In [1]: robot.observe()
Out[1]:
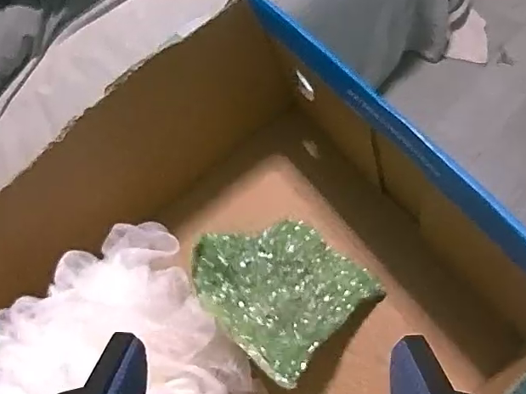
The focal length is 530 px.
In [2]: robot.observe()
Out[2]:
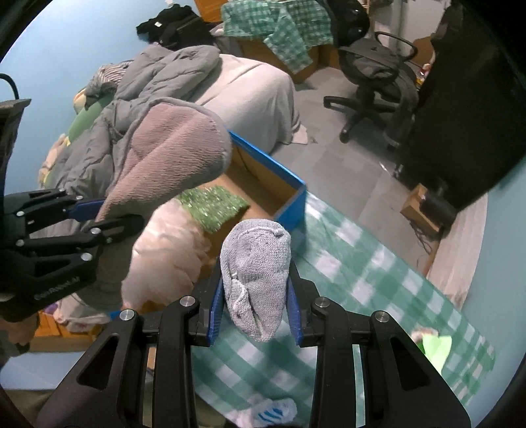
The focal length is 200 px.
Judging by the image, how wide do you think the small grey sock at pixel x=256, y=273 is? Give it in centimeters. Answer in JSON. {"estimate_cm": 3.1}
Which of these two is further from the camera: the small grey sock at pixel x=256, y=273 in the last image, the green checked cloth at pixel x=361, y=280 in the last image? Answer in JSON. {"estimate": "green checked cloth"}
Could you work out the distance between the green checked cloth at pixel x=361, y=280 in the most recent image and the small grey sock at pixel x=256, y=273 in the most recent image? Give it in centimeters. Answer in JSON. {"estimate_cm": 23.6}
